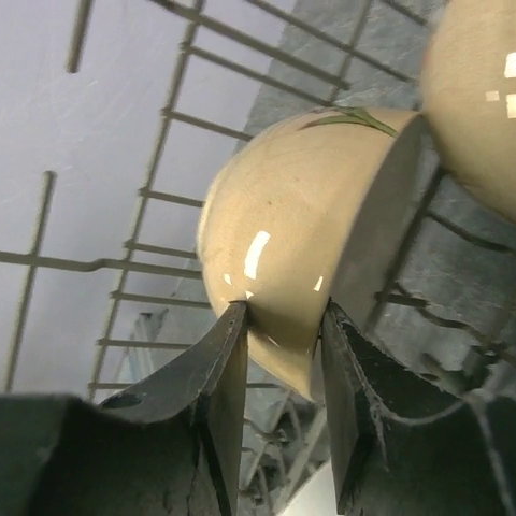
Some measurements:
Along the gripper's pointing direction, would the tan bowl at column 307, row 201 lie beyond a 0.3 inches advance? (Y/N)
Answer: Y
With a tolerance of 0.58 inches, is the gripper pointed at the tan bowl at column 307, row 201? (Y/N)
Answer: N
